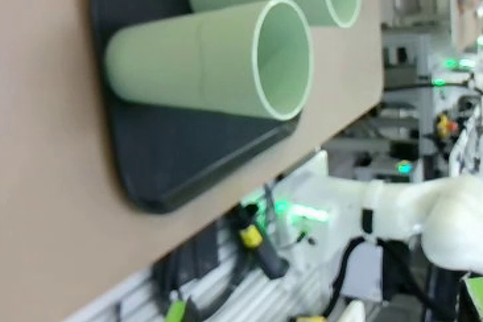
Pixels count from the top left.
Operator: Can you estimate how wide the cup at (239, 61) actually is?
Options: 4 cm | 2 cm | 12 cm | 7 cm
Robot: 7 cm
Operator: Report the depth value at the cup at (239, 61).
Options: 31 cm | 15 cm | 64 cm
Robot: 31 cm
